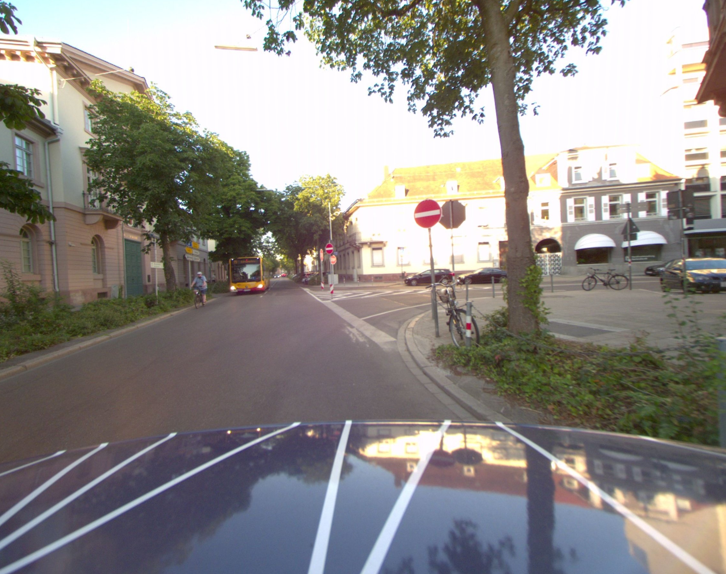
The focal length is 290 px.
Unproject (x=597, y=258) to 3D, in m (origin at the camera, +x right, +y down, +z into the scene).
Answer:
(24.08, -3.06, 31.50)

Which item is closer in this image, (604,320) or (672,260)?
(604,320)

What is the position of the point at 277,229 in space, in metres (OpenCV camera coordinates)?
(-9.50, -6.27, 31.21)

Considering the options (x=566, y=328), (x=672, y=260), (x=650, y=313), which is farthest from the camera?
(x=672, y=260)

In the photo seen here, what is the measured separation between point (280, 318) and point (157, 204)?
9.75 meters

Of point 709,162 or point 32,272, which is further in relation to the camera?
point 709,162

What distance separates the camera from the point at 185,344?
721 centimetres

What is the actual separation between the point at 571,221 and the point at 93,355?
35.3m

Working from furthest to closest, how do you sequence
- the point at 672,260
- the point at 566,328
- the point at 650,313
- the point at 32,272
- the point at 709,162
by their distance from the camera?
the point at 709,162 → the point at 672,260 → the point at 32,272 → the point at 650,313 → the point at 566,328

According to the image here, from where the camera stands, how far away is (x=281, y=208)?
99.7 ft

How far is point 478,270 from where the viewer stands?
30.2 metres

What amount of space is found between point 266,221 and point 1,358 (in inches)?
1099

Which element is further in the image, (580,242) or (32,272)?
(580,242)

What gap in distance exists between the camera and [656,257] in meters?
28.7

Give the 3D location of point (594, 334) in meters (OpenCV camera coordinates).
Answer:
(4.48, 0.91, 6.01)

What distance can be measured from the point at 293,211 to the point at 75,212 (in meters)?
17.6

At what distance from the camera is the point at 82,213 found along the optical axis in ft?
51.5

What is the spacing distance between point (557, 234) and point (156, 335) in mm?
33105

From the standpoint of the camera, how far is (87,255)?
53.0 ft

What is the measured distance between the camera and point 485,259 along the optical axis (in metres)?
30.3

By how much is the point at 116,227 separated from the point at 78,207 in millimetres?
2594

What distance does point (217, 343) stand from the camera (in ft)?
23.1

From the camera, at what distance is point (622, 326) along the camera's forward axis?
20.9 feet
